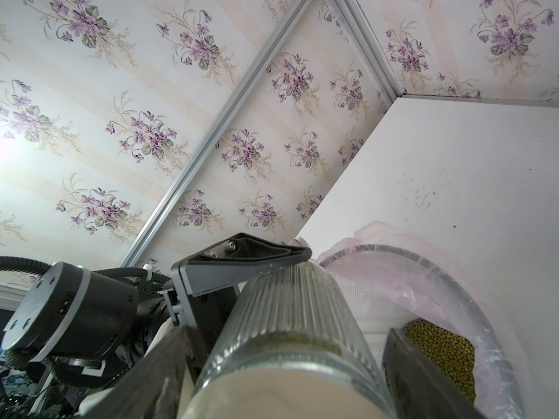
[request] Can you tell me which is farther away, the point at (153, 243) or the point at (508, 187)?
[reply] point at (153, 243)
[request] How far into the scene is the point at (182, 339), counting from the camera? (Unit: cm) Just the number.
[reply] 9.5
[request] How far does the point at (315, 137) lie from the point of view of this shot? (Unit: cm) Just the number.
[reply] 73.5
